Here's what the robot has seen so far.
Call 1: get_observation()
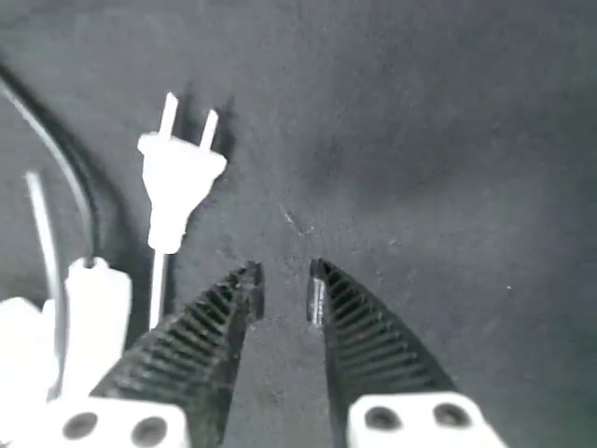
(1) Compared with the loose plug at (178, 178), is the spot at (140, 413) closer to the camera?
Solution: yes
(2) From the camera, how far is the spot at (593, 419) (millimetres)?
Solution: 174 millimeters
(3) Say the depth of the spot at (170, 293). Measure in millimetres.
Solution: 162 millimeters
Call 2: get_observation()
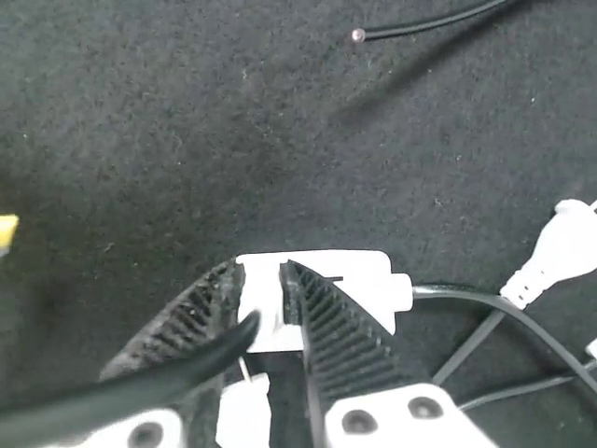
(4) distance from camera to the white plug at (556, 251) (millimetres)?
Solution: 144 millimeters
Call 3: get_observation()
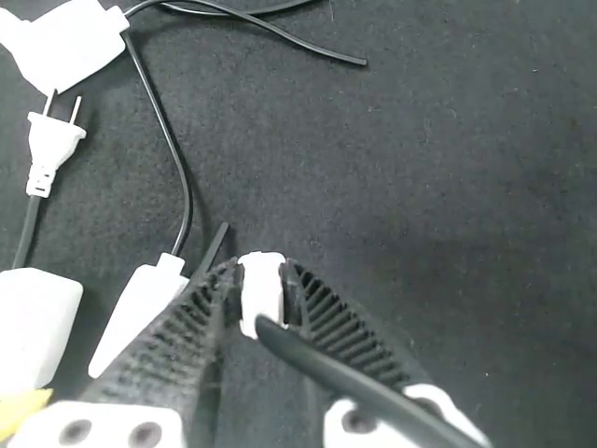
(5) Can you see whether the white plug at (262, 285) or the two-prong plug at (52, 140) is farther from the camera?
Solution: the two-prong plug
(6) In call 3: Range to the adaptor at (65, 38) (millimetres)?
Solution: 208 millimeters
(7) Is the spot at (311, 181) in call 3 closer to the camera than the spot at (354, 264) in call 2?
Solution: no
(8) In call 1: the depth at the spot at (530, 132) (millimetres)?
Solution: 131 millimeters
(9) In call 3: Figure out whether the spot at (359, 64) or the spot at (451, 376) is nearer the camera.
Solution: the spot at (451, 376)
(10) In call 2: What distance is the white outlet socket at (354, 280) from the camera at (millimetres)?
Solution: 140 millimeters
